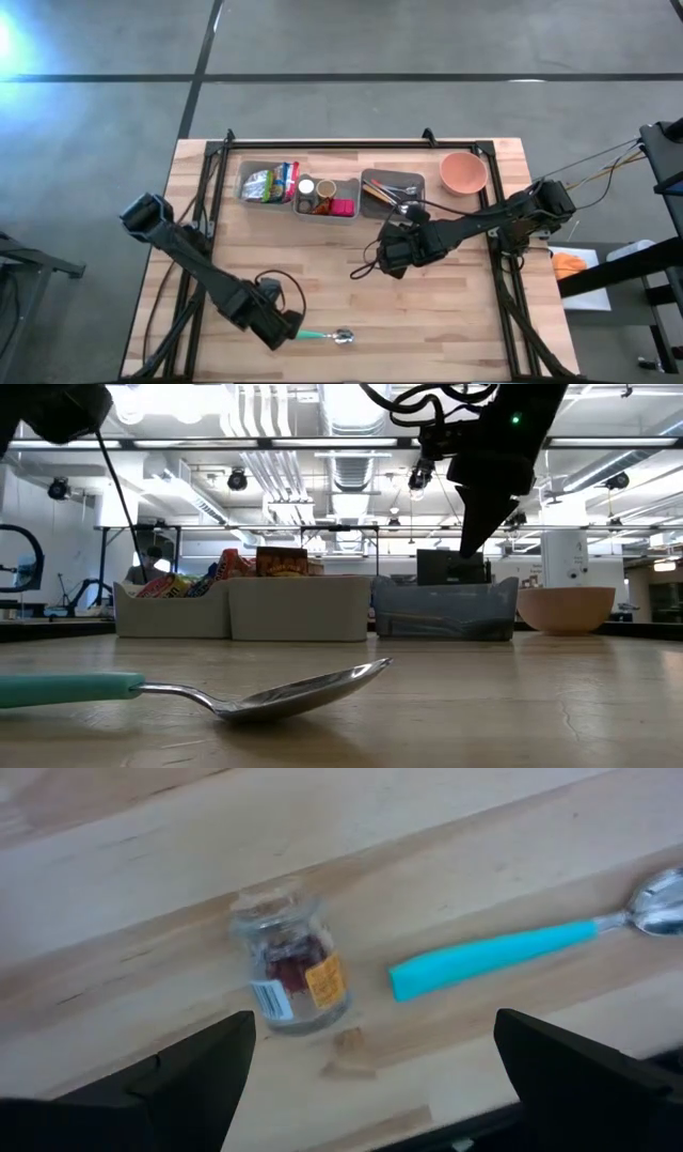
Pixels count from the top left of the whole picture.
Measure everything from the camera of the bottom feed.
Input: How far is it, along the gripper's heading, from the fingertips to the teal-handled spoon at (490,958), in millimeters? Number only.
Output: 67
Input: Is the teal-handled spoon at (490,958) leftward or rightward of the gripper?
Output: right
